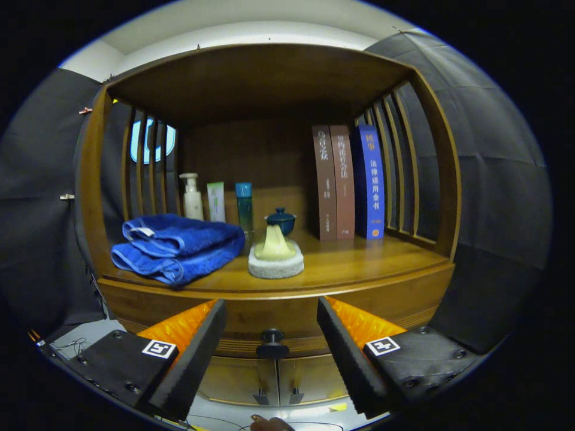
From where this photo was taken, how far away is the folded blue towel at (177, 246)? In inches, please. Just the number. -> 8.8
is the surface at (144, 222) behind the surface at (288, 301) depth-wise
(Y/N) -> Y
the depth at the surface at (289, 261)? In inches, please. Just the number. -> 9.3
